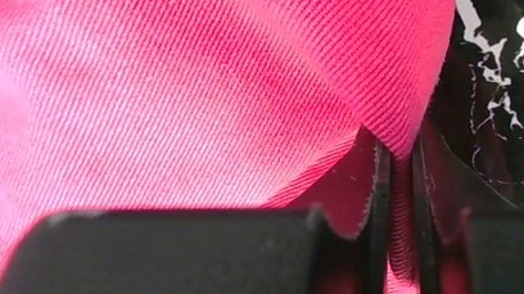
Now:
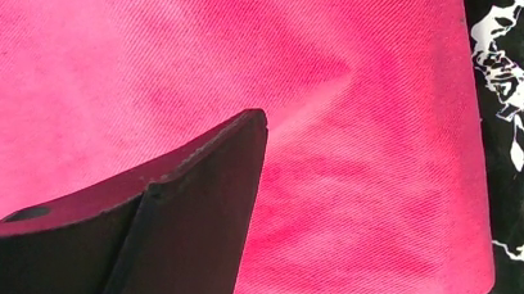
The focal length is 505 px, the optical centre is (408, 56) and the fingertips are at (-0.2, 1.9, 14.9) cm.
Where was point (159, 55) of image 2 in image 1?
[84, 114]
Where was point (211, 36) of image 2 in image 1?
[154, 81]
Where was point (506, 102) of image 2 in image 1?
out of view
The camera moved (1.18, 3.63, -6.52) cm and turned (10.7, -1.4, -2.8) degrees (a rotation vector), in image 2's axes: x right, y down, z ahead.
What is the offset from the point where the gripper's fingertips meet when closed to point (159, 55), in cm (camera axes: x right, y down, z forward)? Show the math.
Same point in image 1: (84, 114)
Lens distortion: small
With the camera's turn undone = (84, 114) rotated by (-10.7, 1.4, 2.8) degrees = (85, 195)
Parallax in y = 195 - 55 = 140 px
Pixels from centre = 195 - 56 = 139 px
Depth = (focal length * move down - pixels from centre * move ahead) / parallax = (505 * 3.63 - 139 * (-6.52)) / 140 = (1833.15 - (-906.28)) / 140 = 2739.43 / 140 = 19.6 cm
Right of the camera = (x - centre x) * depth / focal length = (159 - 408) * 19.6 / 505 = -9.7 cm
Down from the camera = (y - centre y) * depth / focal length = (55 - 56) * 19.6 / 505 = 0.0 cm
From the fingertips = (right, down, depth) - fingertips = (-9.7, 0.0, 19.6) - (-0.2, 1.9, 14.9) = (-9.5, -1.9, 4.7) cm
Would closing now pinch that exact spot? no
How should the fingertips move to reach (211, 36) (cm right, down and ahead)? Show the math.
Same point in image 1: (154, 81)
Lens distortion: small
With the camera's turn undone = (154, 81) rotated by (-10.7, 1.4, 2.8) degrees = (160, 164)
Parallax in y = 164 - 36 = 128 px
Pixels from centre = 164 - 56 = 108 px
Depth = (focal length * move down - pixels from centre * move ahead) / parallax = (505 * 3.63 - 108 * (-6.52)) / 128 = (1833.15 - (-704.16)) / 128 = 2537.31 / 128 = 19.8 cm
Right of the camera = (x - centre x) * depth / focal length = (211 - 408) * 19.8 / 505 = -7.7 cm
Down from the camera = (y - centre y) * depth / focal length = (36 - 56) * 19.8 / 505 = -0.8 cm
From the fingertips = (right, down, depth) - fingertips = (-7.7, -0.8, 19.8) - (-0.2, 1.9, 14.9) = (-7.5, -2.7, 4.9) cm
Would closing now pinch that exact spot? no
